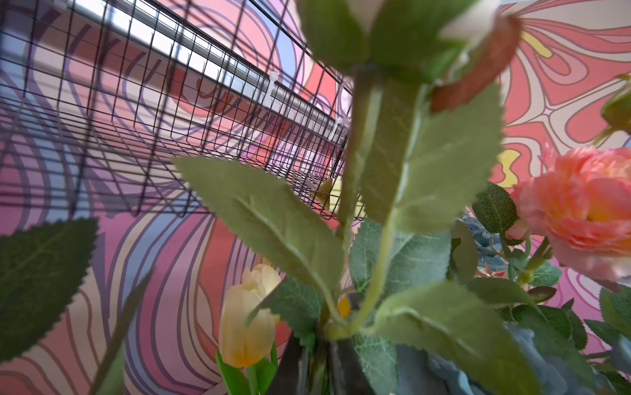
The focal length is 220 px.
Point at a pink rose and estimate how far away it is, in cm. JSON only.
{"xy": [572, 203], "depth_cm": 12.1}
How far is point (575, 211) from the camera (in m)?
0.120
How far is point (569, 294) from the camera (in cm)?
48.7
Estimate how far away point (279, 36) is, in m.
0.285
